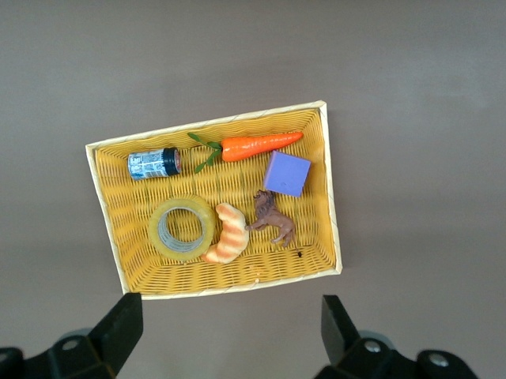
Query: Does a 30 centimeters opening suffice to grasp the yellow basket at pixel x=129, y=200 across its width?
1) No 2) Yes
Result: 1
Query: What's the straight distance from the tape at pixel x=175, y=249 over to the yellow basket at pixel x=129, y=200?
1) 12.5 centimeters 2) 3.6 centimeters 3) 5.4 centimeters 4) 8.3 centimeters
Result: 1
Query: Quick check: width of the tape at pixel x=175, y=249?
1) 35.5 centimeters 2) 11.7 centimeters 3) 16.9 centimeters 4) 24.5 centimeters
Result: 2
